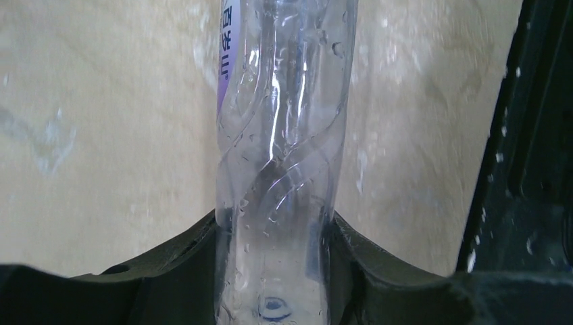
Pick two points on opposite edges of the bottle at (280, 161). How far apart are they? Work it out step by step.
Actual size ≈ 6.5 cm
Edges: (221, 159), (340, 164)
Apparent size = sqrt((340 - 221)^2 + (164 - 159)^2) = 119 px
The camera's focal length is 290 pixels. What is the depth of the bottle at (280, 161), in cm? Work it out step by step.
Depth = focal length * actual size / apparent size = 290 * 6.5 / 119 = 15.8 cm
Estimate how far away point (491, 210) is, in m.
0.174
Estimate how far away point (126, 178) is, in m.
0.165
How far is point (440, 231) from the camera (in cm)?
17.8
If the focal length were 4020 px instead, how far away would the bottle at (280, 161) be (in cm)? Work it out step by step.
Depth = focal length * actual size / apparent size = 4020 * 6.5 / 119 = 219.6 cm
